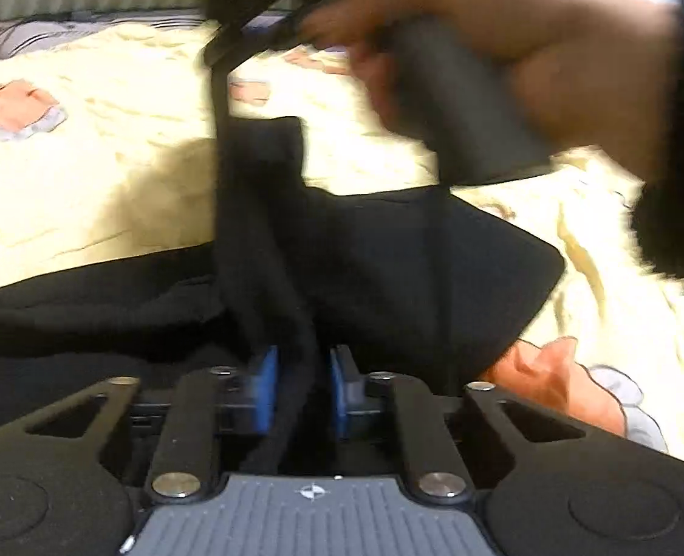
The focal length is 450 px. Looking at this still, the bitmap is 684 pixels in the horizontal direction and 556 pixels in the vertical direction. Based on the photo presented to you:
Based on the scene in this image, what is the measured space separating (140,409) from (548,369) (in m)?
0.18

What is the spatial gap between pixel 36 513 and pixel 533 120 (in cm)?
15.6

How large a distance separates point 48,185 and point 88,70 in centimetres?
30.5

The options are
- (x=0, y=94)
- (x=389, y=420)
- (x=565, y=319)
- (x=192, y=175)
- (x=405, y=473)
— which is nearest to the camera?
(x=405, y=473)

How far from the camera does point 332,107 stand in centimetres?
45.3

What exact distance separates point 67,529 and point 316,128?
38.2 centimetres

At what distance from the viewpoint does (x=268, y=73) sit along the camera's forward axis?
21.16 inches

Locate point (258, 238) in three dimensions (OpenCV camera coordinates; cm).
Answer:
(-3.3, -1.6, 18.0)

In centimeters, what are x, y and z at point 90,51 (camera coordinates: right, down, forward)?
(-35.4, -31.8, 51.6)

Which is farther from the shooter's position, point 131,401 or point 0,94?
point 0,94

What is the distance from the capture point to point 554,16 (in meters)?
0.11

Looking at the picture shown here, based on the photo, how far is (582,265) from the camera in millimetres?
284

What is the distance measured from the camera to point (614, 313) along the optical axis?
234mm

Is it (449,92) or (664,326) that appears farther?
(664,326)

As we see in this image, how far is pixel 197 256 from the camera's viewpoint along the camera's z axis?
0.648ft

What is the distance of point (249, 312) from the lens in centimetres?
16.1

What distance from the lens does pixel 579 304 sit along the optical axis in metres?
0.23

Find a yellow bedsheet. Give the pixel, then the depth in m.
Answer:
(74, 180), 0.245 m
